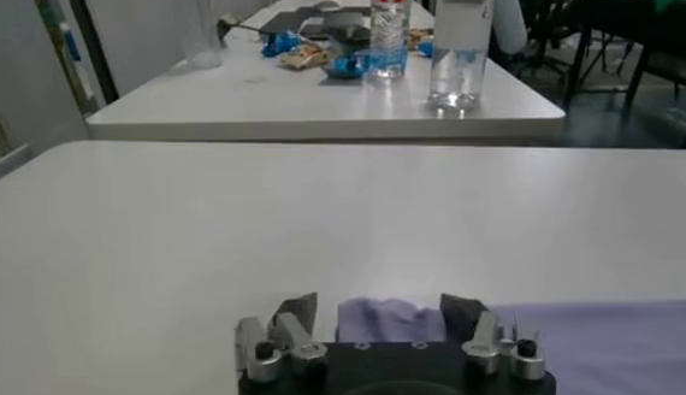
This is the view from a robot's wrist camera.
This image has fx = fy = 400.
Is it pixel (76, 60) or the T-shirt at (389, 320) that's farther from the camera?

pixel (76, 60)

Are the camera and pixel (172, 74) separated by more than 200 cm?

nope

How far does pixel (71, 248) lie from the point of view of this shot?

~27.7 cm

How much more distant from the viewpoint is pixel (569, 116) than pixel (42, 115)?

~200.0 cm

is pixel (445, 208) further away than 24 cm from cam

yep

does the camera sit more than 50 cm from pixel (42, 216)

nope

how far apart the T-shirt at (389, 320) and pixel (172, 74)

~61.5 cm

